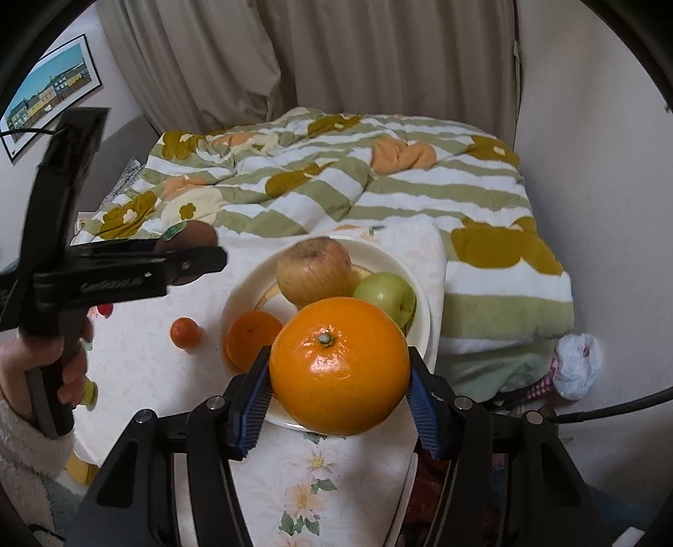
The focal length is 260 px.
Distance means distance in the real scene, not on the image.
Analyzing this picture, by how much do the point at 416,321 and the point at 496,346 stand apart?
265mm

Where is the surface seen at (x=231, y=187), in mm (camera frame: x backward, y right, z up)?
(-759, -347, 332)

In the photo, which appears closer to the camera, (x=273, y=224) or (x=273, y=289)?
(x=273, y=289)

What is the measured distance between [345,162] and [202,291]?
1.796 ft

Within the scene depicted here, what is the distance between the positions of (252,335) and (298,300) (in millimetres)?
52

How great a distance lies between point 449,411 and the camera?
0.071m

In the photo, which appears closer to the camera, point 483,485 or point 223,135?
point 483,485

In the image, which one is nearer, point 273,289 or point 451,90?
point 273,289

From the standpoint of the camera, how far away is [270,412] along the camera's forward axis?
190 mm

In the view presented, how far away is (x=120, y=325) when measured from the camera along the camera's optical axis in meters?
0.315

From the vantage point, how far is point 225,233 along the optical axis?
65.5 centimetres

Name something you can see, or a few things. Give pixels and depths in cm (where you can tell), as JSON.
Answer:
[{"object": "smooth green apple", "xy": [387, 295], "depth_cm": 20.9}, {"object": "round cream plate", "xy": [248, 290], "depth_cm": 27.3}, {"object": "mottled apple", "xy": [313, 269], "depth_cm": 21.9}, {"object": "crumpled white bag", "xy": [576, 366]}]

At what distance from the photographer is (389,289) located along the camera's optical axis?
0.211 meters

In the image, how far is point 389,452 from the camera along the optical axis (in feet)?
0.582

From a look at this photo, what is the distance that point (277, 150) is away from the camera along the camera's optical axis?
91.5cm

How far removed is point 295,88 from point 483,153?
38.13 inches

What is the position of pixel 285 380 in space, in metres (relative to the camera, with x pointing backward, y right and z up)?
(-0.088, -0.019, -0.033)

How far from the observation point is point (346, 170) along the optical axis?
659 mm
